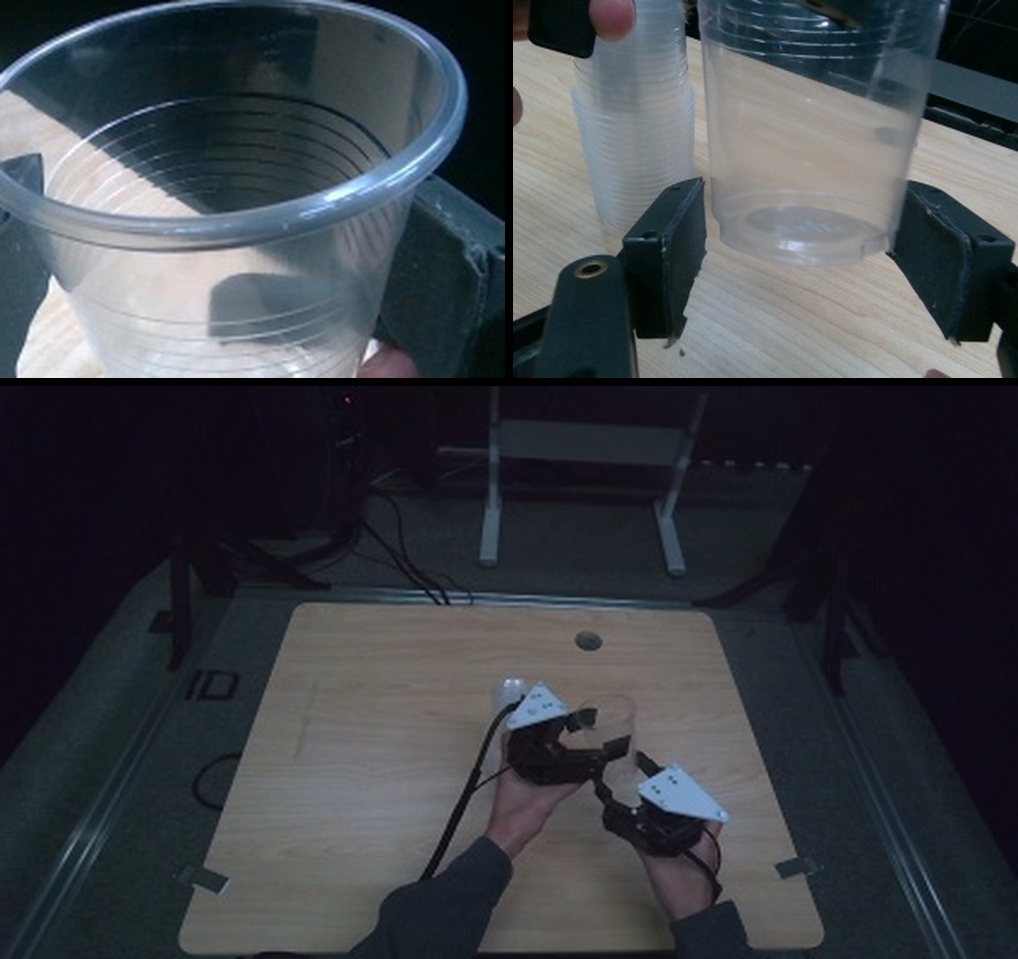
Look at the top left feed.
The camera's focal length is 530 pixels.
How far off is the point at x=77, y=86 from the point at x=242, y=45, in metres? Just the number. 0.035
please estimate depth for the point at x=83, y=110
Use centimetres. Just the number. 9.9
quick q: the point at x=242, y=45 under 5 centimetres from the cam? no
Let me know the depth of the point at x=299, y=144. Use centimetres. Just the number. 11.5
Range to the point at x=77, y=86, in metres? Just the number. 0.096
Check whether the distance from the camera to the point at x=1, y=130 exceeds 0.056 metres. yes
